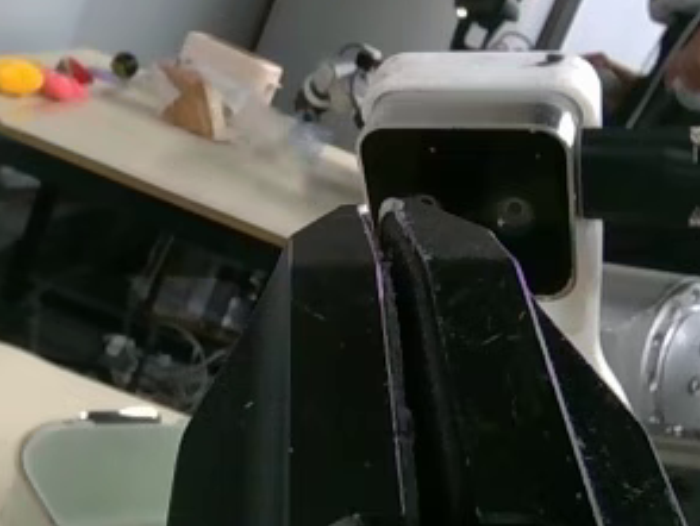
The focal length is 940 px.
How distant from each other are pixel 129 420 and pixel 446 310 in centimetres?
44.6

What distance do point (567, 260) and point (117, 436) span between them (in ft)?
1.130

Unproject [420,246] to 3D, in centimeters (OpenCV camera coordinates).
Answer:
(0.6, -0.1, 7.9)

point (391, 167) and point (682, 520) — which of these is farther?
point (391, 167)

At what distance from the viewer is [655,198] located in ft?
0.615

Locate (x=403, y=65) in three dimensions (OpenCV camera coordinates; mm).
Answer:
(11, -43, 201)

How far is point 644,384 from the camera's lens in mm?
284

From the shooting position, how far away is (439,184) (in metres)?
0.194

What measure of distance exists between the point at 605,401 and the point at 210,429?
2.8 cm

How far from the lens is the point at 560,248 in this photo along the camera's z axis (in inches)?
7.64

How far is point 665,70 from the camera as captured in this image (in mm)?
1164

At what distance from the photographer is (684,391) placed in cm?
29.1

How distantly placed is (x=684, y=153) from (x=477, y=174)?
40 mm

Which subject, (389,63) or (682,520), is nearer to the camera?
(682,520)

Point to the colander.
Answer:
(82, 522)

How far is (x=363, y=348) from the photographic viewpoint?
69mm

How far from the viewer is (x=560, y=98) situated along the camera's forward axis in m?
0.185
